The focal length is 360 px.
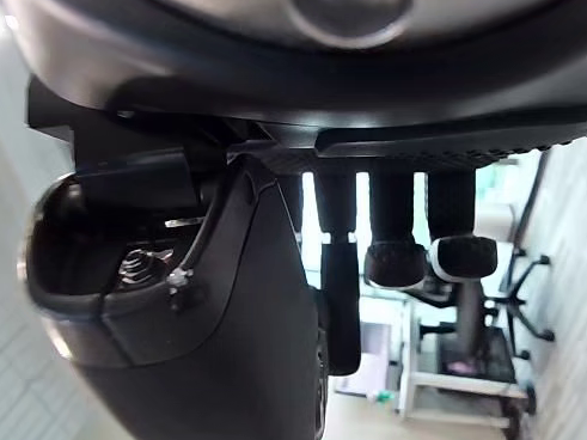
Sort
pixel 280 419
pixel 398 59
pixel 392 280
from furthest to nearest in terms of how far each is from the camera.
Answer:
pixel 392 280, pixel 280 419, pixel 398 59

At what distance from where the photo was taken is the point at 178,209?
0.062 meters

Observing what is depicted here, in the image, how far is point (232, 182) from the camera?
2.42 inches

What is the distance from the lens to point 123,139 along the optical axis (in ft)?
0.194

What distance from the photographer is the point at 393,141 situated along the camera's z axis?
6.3cm

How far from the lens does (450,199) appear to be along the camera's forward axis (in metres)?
0.126

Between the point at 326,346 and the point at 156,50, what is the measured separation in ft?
0.320

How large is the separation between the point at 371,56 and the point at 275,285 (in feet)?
0.143

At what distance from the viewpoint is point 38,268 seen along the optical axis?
0.186 ft

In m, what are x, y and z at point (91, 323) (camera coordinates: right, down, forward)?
(-0.027, 0.014, 0.052)

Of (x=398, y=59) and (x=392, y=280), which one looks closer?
(x=398, y=59)

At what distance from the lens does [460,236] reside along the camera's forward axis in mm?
134

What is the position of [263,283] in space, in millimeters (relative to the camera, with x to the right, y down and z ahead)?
(-5, 12, 67)

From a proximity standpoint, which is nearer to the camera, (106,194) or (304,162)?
(106,194)

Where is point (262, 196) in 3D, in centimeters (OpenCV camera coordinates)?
(-0.6, -0.4, 6.9)

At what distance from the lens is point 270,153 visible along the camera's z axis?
82 millimetres

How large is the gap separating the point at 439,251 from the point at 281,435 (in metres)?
0.091

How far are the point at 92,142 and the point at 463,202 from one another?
0.116 meters

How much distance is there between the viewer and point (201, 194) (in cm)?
6.1

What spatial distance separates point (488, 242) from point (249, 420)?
11.1 centimetres

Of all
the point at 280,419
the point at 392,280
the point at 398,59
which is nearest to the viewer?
the point at 398,59

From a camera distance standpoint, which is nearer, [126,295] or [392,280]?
[126,295]

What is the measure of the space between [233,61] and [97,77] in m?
0.020
